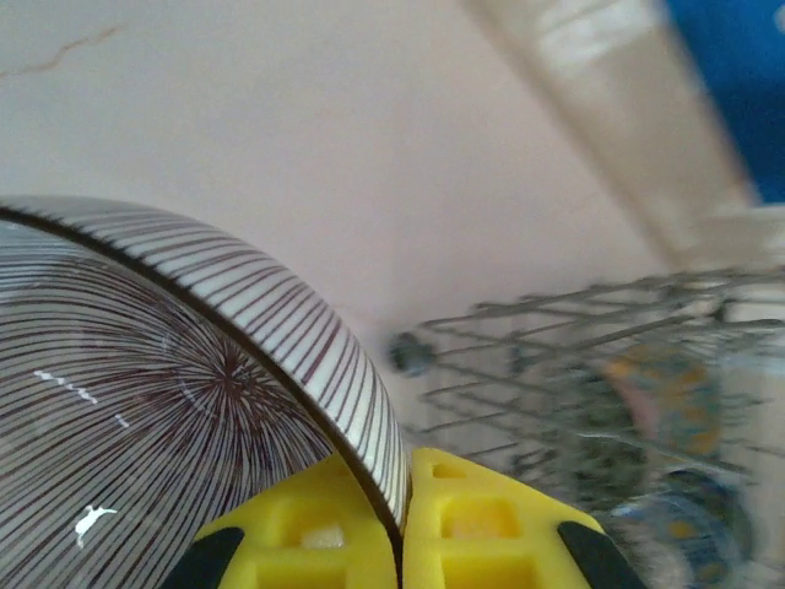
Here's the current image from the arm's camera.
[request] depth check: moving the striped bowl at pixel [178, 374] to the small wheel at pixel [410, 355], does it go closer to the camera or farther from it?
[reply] farther
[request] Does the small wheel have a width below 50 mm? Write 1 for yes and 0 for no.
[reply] 1
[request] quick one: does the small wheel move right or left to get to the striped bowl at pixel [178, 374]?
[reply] left
